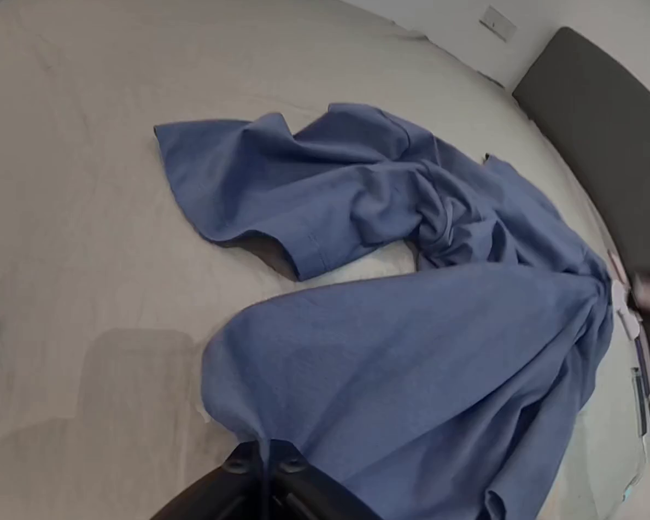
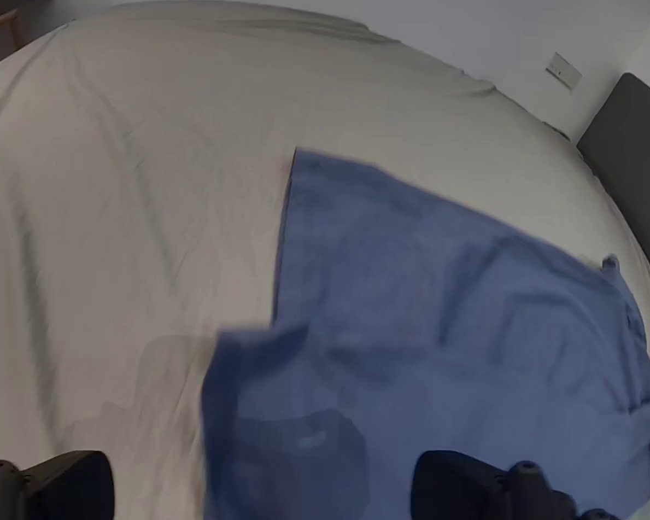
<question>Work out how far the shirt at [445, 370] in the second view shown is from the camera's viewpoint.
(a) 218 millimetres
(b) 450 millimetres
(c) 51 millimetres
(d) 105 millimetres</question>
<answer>a</answer>
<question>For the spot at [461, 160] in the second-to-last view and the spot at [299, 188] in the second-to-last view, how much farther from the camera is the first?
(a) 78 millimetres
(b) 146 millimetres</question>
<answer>a</answer>
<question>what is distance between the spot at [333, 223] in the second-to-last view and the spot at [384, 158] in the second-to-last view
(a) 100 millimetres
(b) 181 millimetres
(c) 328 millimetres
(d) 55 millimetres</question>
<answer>a</answer>
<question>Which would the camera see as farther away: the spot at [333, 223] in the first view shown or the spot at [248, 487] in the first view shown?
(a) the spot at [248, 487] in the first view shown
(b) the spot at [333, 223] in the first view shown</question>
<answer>b</answer>
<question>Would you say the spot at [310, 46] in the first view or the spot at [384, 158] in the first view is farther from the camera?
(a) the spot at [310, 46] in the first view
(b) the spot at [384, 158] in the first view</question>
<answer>a</answer>
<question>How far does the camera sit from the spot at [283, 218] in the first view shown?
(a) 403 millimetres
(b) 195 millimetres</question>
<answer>b</answer>
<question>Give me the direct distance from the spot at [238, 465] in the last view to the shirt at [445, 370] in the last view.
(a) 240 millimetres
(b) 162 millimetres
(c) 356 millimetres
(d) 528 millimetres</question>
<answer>b</answer>
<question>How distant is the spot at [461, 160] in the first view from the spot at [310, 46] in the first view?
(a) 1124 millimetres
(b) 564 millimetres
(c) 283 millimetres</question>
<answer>c</answer>
